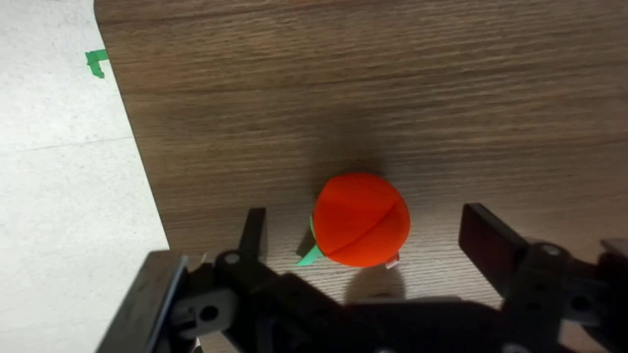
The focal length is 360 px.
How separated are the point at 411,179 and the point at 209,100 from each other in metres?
0.122

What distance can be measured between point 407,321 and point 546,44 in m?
0.165

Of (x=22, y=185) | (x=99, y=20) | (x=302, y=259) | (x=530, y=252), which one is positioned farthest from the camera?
(x=22, y=185)

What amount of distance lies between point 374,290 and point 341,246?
0.088 metres

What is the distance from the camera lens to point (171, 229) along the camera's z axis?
0.227 meters

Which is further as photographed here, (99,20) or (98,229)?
(98,229)

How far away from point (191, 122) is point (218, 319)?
0.123 metres

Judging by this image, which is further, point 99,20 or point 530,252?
point 99,20

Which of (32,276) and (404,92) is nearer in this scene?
(404,92)

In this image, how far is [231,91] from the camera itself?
19.0 cm

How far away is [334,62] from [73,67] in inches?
33.16

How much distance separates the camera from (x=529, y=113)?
193 millimetres

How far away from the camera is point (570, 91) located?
0.188 m

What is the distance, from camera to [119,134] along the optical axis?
34.12 inches

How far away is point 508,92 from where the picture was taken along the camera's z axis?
188 millimetres

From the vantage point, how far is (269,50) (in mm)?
181

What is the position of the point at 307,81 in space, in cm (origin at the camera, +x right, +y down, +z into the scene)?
(-0.3, -5.0, 18.7)

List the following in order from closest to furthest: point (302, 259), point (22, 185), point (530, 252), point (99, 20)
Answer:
point (530, 252)
point (99, 20)
point (302, 259)
point (22, 185)

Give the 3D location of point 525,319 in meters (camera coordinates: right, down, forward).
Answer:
(0.046, 0.031, 0.079)

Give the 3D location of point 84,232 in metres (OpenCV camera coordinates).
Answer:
(-0.626, 0.154, 0.989)

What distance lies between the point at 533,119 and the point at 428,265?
10.9 centimetres

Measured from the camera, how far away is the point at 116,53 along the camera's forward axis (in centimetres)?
18.2

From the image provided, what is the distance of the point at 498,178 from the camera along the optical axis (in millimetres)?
209
